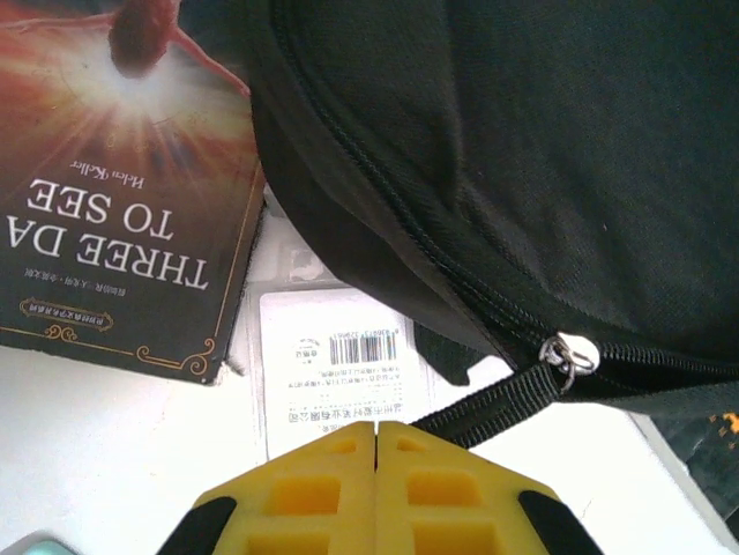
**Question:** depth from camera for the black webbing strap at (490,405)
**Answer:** Around 3.8 in.

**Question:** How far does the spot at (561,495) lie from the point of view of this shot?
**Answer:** The spot at (561,495) sits about 9.0 in away.

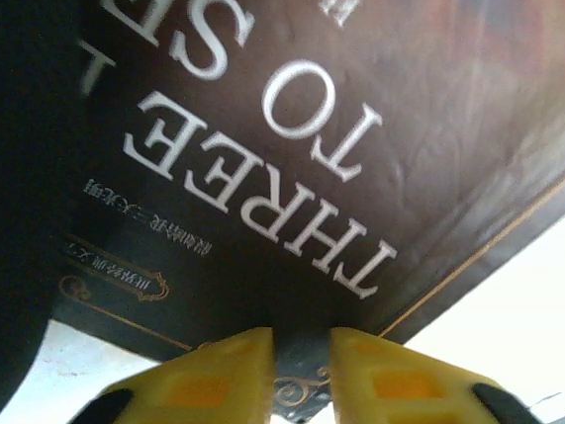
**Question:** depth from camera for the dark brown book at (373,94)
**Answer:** Around 2.8 in.

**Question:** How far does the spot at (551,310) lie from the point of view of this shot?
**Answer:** The spot at (551,310) sits about 4.1 in away.

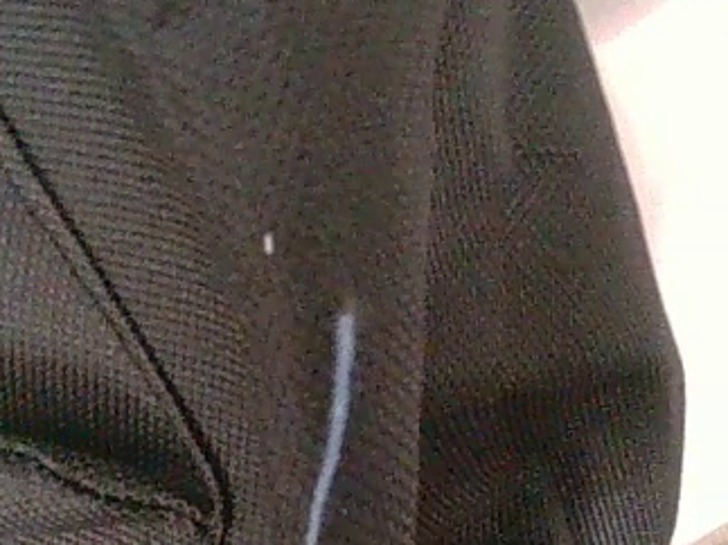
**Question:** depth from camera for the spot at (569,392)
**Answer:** Around 5.8 in.

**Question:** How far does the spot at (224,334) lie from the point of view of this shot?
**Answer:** The spot at (224,334) sits about 5.8 in away.

